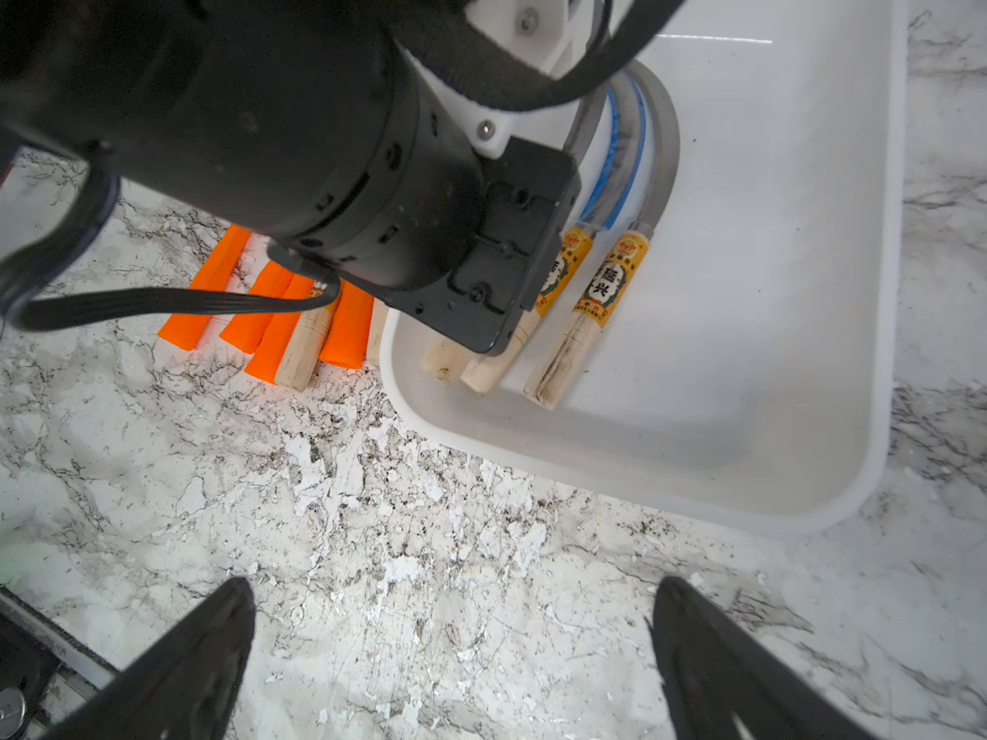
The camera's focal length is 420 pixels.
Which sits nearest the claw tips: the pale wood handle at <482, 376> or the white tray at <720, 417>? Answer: the pale wood handle
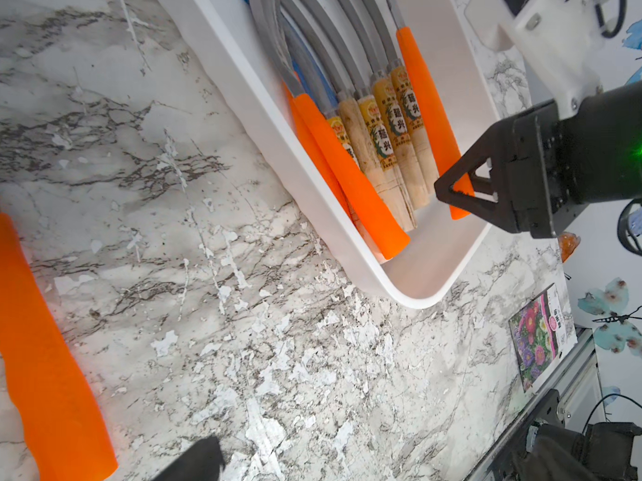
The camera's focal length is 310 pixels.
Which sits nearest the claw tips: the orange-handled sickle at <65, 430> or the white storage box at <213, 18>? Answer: the orange-handled sickle
